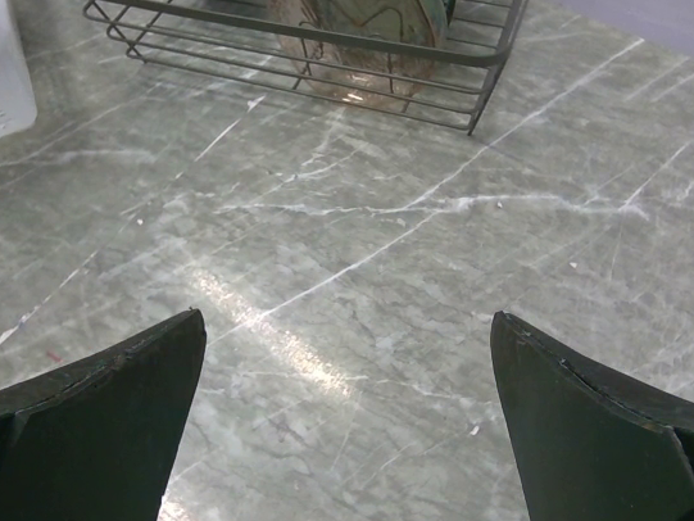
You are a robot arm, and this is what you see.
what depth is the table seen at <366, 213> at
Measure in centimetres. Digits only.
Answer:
43.2
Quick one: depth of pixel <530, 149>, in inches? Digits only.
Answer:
17.6
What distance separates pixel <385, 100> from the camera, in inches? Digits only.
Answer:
18.7
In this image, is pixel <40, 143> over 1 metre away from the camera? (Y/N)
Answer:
N.
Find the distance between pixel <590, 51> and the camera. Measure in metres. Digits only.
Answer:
0.493
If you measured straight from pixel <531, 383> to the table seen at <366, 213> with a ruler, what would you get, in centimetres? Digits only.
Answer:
32.8
